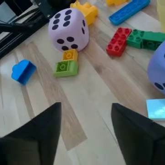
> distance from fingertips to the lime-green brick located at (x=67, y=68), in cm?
Around 24.3 cm to the lime-green brick located at (x=67, y=68).
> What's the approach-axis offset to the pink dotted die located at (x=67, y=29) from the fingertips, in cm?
About 24.7 cm.
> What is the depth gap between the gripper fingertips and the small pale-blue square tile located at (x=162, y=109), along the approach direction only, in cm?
10.7 cm forward.
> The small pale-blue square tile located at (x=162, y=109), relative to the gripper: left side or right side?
Pretty sure it's right.
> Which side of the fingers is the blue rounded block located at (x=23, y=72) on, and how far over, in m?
0.146 m left, roughly.
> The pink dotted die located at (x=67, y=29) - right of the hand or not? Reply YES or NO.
NO
